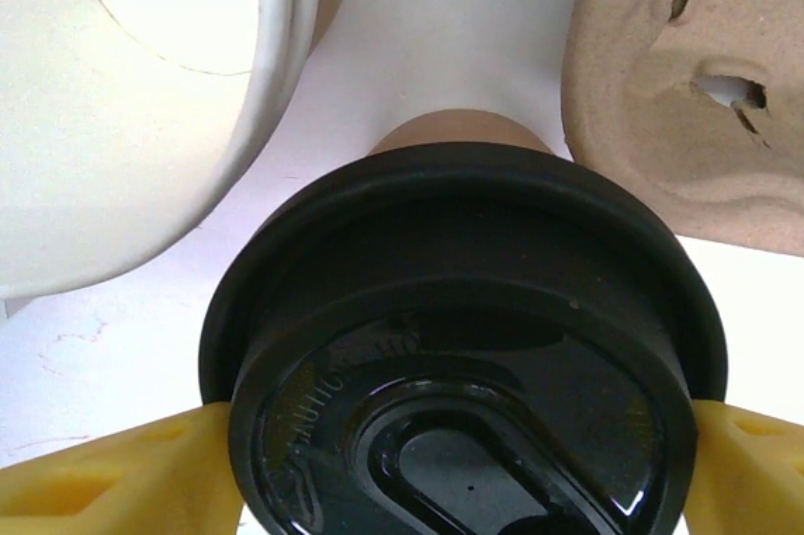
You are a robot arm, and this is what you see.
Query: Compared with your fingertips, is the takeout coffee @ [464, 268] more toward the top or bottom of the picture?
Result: top
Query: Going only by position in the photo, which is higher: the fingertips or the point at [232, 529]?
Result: the fingertips
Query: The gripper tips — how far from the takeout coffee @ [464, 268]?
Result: 39mm
